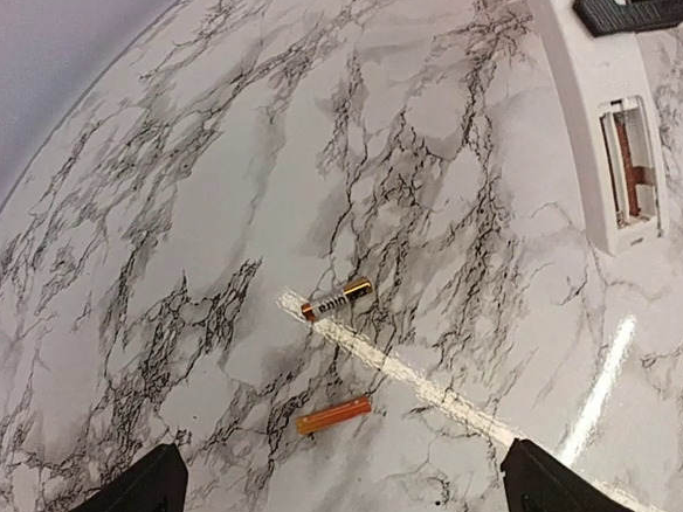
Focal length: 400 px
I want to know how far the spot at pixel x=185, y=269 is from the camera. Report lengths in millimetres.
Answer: The depth is 262 mm.
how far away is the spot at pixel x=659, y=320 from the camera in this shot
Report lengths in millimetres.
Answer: I'd estimate 199 mm.
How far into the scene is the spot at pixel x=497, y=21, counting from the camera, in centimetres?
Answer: Roughly 30.5 cm.
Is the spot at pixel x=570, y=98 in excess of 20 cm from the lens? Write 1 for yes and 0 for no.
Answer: 0
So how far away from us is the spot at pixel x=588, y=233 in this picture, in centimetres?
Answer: Roughly 14.5 cm from the viewpoint.
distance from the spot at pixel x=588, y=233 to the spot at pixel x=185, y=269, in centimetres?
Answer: Just about 24.5 cm.
